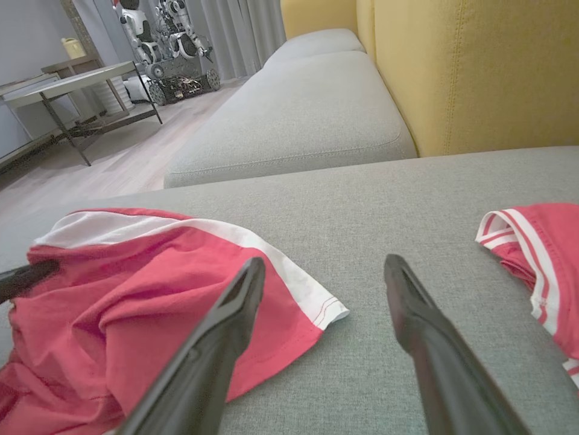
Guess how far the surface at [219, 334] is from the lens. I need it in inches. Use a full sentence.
The camera is separated from the surface at [219, 334] by 3 in.

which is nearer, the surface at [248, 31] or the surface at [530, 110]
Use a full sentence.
Comparing the surface at [248, 31] and the surface at [530, 110], the smaller distance from the camera belongs to the surface at [530, 110].

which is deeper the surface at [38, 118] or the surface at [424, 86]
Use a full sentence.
Comparing how far the surface at [38, 118] and the surface at [424, 86] are from the camera, the farther is the surface at [38, 118].

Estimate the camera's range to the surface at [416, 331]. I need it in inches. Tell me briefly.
The surface at [416, 331] sits 3 in from the camera.

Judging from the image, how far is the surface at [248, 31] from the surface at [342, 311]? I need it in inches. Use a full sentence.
The Euclidean distance from the surface at [248, 31] to the surface at [342, 311] measures 155 in.

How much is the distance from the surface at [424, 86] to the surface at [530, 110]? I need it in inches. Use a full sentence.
The surface at [424, 86] and the surface at [530, 110] are 7 in apart.

